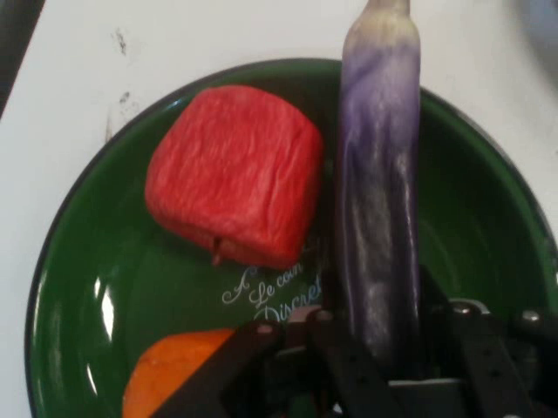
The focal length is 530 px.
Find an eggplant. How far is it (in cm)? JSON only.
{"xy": [377, 217], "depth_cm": 16.0}
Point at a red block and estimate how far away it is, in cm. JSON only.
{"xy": [234, 174], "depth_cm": 19.7}
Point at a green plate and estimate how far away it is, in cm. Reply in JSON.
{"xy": [78, 288], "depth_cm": 25.5}
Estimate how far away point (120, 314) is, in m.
0.26
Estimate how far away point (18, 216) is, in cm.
29.1
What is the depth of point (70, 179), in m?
0.29
